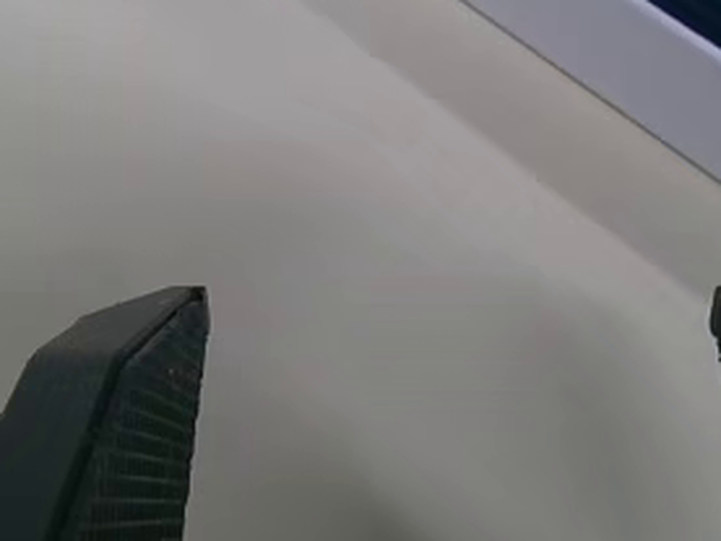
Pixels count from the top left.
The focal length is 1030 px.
1. Along the viewing direction, how far away is the spot at [121, 323] in cm?
Approximately 8.8 cm
2. Along the viewing direction, how far away is the spot at [321, 105] in cm?
Approximately 14.2 cm
3. Along the viewing direction, how far away is the spot at [11, 183] in cm?
Approximately 12.6 cm
4. Along the viewing direction, how far away is the spot at [618, 6] in cm?
Approximately 14.3 cm
5. Along the viewing direction, how far away is the spot at [360, 139] in cm?
Approximately 14.0 cm
